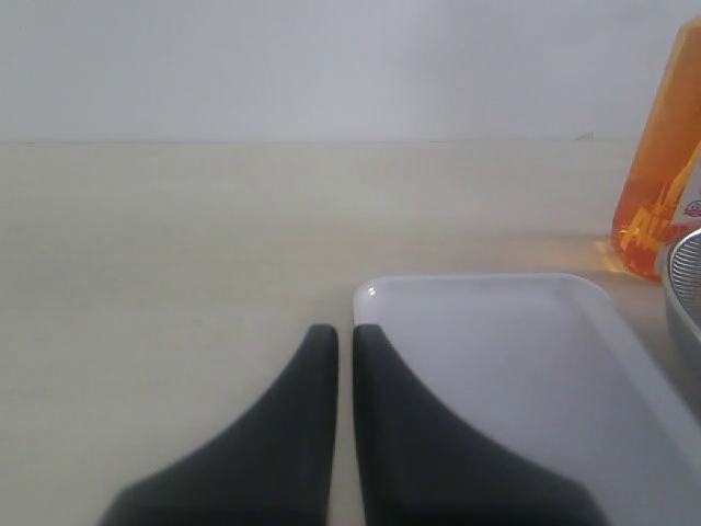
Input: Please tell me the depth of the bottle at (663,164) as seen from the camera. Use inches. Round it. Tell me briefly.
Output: Measured from the camera, the bottle at (663,164) is 15 in away.
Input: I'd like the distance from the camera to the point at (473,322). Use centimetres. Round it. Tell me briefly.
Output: The distance between the lens and the point at (473,322) is 39 cm.
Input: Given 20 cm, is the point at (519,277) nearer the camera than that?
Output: no
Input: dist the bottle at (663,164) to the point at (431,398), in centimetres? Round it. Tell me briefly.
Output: Between the bottle at (663,164) and the point at (431,398), the distance is 37 cm.
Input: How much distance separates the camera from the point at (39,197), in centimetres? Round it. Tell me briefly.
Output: Looking through the camera, the point at (39,197) is about 54 cm away.
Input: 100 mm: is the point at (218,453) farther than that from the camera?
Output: no
